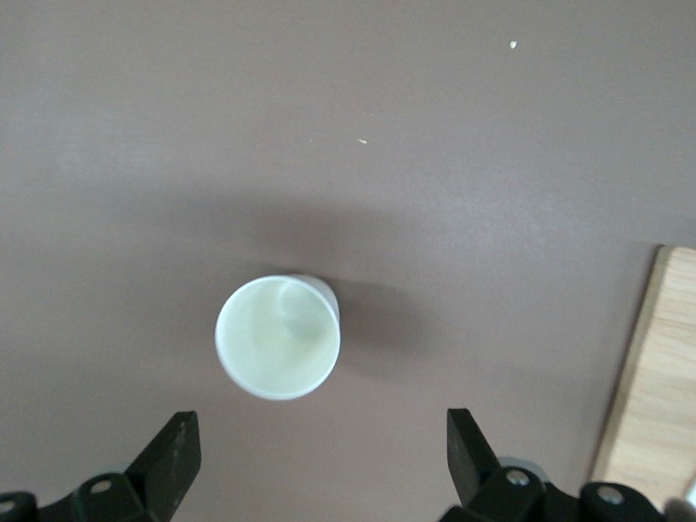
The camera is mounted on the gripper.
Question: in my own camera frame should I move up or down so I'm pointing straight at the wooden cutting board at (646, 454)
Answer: down

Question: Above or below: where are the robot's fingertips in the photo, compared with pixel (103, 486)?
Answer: above

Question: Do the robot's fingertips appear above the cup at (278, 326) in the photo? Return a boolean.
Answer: false

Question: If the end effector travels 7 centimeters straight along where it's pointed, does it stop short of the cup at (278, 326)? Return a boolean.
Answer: true

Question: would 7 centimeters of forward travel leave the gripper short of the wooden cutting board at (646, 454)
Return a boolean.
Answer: true

